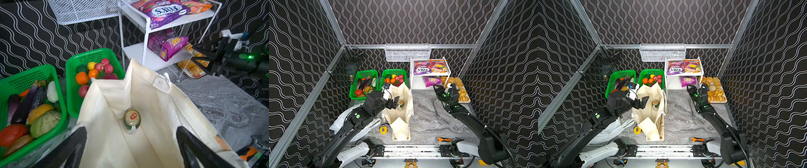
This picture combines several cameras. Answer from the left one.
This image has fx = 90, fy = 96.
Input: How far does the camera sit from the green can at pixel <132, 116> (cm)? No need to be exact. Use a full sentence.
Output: In camera coordinates, the green can at pixel <132, 116> has a depth of 33 cm.
